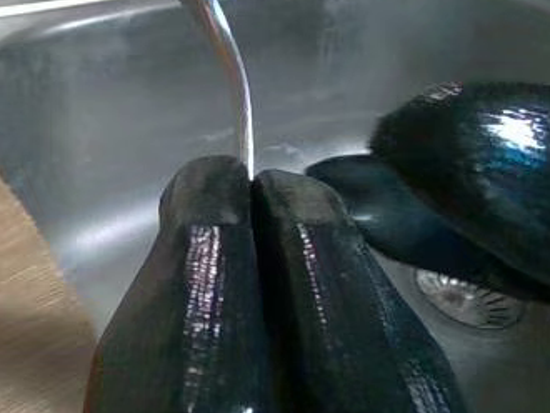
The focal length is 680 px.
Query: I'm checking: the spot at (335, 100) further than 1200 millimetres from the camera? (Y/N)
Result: N.
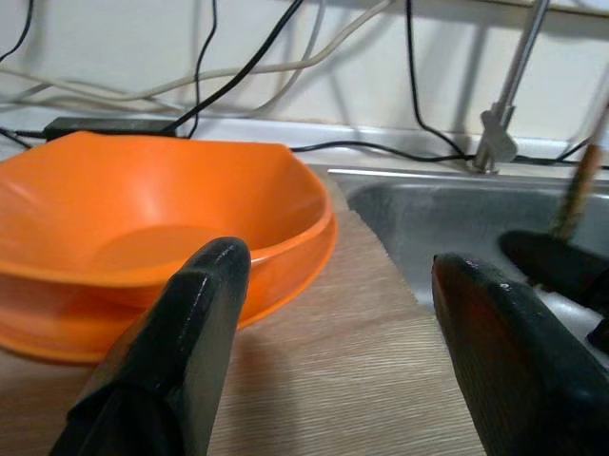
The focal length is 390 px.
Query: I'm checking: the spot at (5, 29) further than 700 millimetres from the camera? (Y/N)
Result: N.
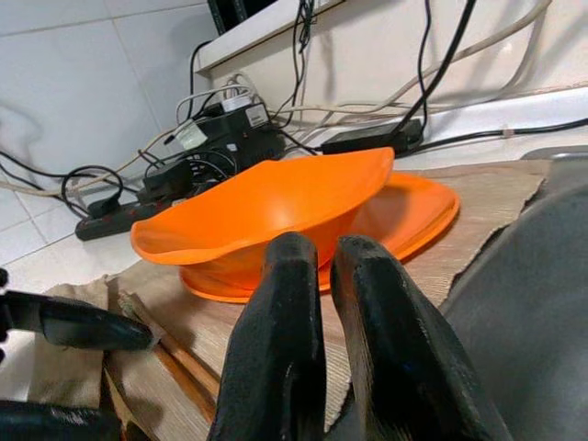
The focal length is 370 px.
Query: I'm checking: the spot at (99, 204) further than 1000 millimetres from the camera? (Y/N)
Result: N.
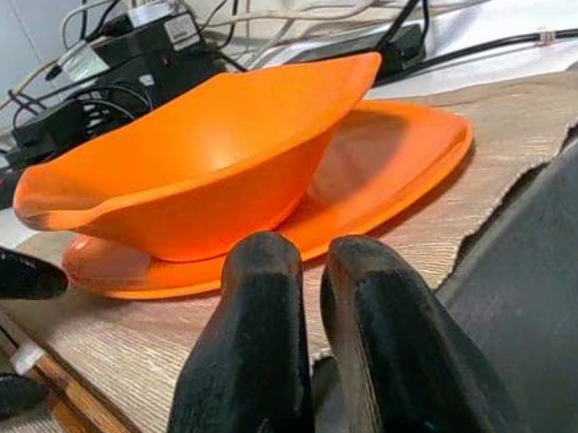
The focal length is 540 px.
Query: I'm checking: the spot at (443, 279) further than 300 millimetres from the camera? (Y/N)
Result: N.
